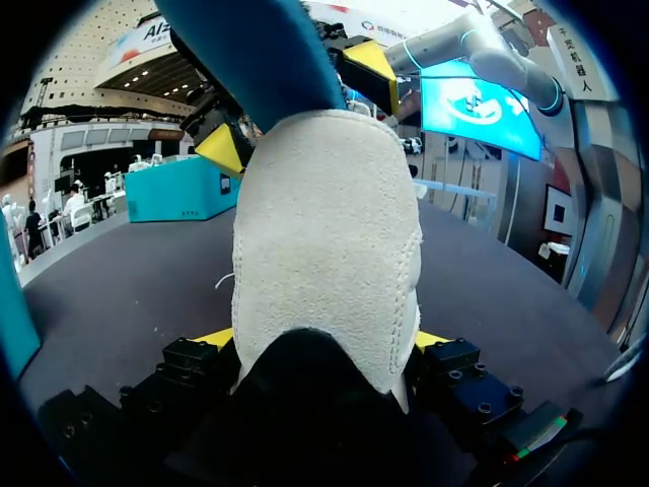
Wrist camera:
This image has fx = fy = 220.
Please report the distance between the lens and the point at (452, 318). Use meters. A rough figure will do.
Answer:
approx. 0.15 m
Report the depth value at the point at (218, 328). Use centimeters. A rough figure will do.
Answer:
approx. 14 cm
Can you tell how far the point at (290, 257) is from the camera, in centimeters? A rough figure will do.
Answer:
approx. 6 cm
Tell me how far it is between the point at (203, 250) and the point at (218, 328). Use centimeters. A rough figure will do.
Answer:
approx. 17 cm
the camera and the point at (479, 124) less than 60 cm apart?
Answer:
no
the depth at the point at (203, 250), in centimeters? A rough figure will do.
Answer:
approx. 27 cm
